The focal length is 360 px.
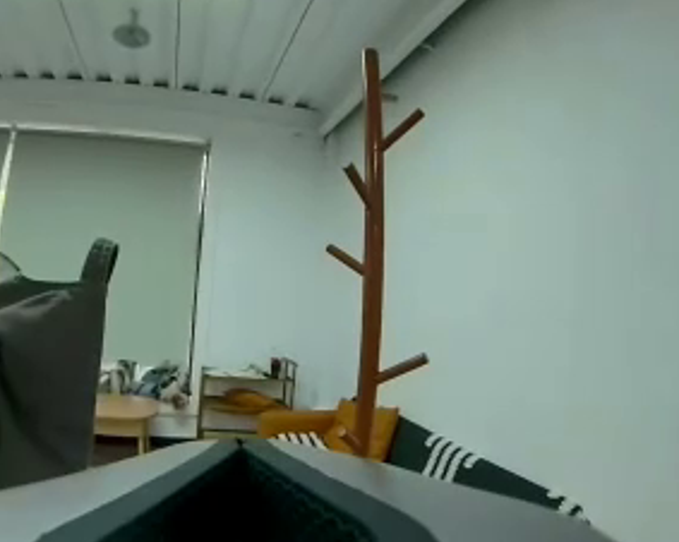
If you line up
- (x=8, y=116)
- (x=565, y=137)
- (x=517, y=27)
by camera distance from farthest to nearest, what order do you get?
(x=8, y=116), (x=517, y=27), (x=565, y=137)

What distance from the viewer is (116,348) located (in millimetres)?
2368

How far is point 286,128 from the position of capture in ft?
9.31

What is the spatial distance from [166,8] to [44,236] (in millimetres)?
1895

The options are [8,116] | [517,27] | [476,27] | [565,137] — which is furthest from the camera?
[8,116]

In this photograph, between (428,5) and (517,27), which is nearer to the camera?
(517,27)

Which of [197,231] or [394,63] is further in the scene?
[197,231]

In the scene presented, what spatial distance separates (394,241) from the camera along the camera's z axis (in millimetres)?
2177

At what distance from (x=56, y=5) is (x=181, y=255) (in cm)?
192.8

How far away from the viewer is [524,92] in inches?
54.27

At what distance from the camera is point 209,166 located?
8.649 ft

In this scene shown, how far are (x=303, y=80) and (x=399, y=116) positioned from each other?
0.83 m

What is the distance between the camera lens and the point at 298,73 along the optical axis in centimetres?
239.1

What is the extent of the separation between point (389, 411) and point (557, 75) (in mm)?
1689

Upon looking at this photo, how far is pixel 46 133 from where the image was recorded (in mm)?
2164

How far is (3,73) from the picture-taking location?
1.77 meters

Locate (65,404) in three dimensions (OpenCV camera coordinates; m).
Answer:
(-0.174, 0.091, 0.187)

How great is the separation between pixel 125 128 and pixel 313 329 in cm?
219.3

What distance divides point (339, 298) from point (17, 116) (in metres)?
2.92

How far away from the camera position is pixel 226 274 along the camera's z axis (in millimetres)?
2642

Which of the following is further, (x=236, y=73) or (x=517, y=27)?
(x=236, y=73)

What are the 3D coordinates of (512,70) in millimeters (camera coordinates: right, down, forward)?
(774, -839, 1427)

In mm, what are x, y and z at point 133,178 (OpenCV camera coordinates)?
(-1595, -733, 2471)
